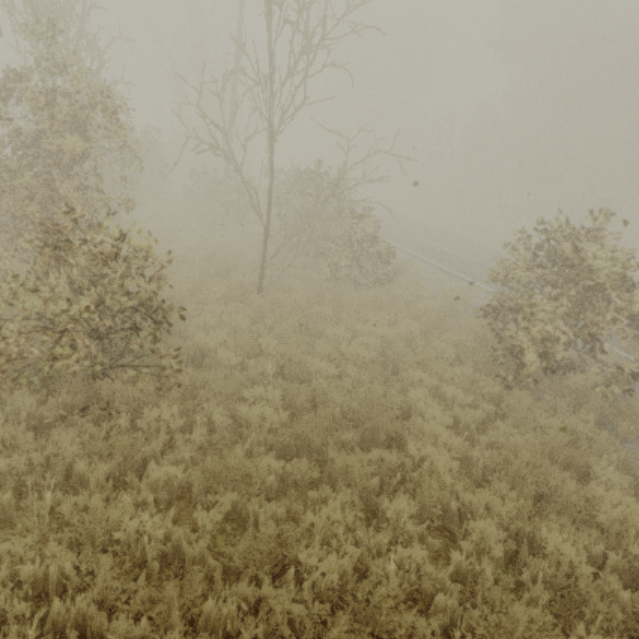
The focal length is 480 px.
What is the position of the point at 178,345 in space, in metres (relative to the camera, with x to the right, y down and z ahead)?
(-2.52, 0.43, 8.29)

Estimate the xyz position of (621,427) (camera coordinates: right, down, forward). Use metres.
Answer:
(4.81, 1.70, 8.62)

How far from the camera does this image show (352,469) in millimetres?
5865

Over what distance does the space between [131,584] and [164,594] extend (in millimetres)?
274

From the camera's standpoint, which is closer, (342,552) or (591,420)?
(342,552)

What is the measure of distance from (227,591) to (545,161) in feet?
110

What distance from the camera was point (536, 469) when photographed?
6592mm

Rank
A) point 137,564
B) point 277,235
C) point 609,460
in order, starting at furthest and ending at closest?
point 277,235
point 609,460
point 137,564

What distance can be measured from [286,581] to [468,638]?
1537 mm

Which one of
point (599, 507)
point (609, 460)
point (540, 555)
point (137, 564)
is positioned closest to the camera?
point (137, 564)

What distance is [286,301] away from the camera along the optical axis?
37.3ft

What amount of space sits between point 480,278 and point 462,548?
13.9 meters

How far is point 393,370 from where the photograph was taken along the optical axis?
983 centimetres

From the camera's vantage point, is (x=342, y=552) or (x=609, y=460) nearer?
(x=342, y=552)

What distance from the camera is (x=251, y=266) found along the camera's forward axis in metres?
13.8

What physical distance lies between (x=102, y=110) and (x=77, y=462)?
6531mm

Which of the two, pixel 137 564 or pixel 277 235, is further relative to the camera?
pixel 277 235

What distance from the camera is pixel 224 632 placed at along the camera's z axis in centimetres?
406

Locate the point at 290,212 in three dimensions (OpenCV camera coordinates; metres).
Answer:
(-1.08, -3.81, 16.73)

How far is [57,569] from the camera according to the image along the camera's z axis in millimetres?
4014

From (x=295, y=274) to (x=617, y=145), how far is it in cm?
2394
